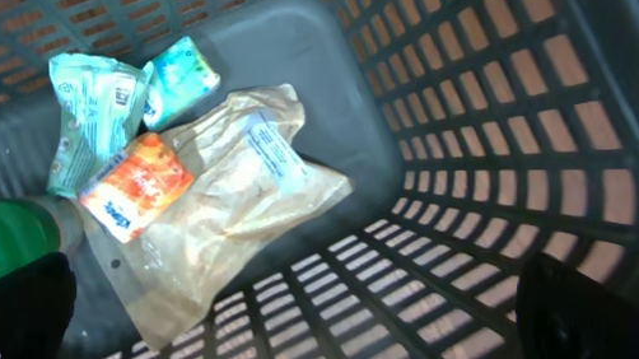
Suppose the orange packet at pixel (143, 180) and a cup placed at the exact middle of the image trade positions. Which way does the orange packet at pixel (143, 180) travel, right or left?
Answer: right
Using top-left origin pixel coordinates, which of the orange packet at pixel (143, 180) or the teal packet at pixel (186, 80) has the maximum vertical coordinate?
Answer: the orange packet
